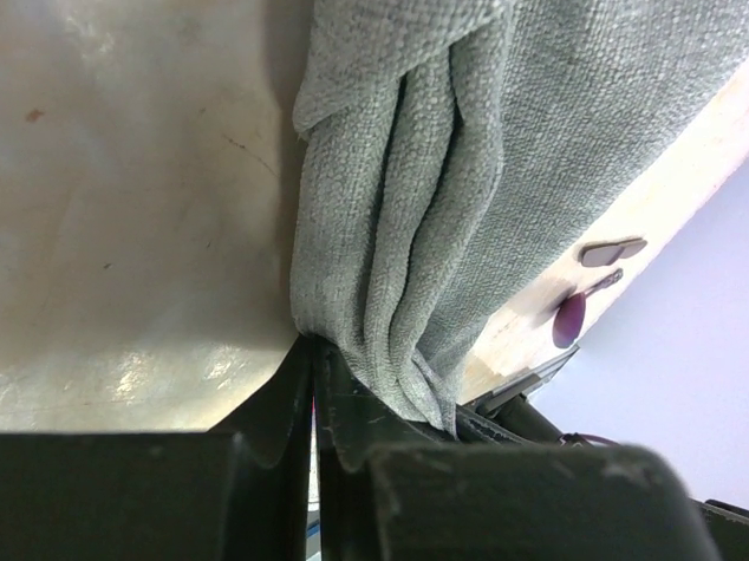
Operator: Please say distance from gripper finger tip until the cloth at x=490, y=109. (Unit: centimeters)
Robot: roughly 8.5 centimeters
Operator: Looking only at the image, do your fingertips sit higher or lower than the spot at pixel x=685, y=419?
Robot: higher
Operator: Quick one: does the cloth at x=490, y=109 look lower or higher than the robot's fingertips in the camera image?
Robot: higher
